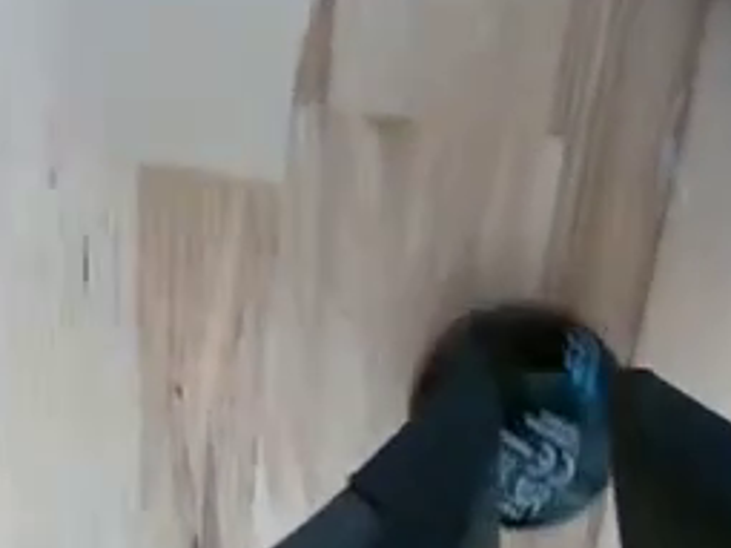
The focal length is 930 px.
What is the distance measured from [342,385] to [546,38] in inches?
2.55

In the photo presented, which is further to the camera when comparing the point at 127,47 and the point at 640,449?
the point at 127,47

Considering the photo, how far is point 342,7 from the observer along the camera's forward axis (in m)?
0.142

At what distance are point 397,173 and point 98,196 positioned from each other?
4.6 centimetres

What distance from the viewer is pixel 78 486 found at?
0.521 feet

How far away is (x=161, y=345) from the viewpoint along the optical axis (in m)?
0.154

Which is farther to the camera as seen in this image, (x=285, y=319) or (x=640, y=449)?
(x=285, y=319)

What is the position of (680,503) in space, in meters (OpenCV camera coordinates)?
(0.025, 0.018, 0.071)

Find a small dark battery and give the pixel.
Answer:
(528, 443)

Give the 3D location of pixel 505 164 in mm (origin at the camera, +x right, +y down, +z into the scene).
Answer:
(23, -17, 146)

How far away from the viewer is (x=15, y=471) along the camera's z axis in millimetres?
159

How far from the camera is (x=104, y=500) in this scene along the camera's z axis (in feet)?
0.523

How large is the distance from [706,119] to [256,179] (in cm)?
7.2

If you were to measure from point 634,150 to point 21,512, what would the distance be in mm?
116

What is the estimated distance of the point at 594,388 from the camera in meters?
0.128

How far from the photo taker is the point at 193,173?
0.148 metres

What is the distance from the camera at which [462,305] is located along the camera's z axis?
0.151 metres
